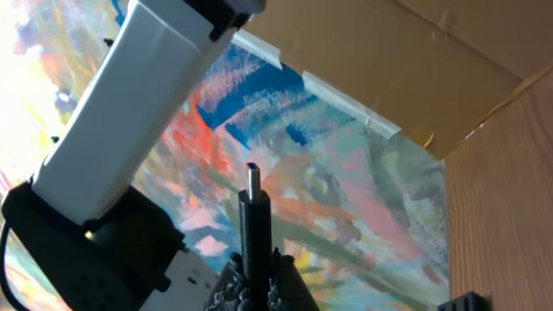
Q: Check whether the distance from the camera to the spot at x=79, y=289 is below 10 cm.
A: no
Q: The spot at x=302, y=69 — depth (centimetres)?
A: 79.2
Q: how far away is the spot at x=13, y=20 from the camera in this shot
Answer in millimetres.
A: 1002
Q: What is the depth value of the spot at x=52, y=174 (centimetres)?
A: 25.3
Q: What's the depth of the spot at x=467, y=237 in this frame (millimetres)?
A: 591
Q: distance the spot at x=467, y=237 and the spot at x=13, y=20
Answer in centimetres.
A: 121.9
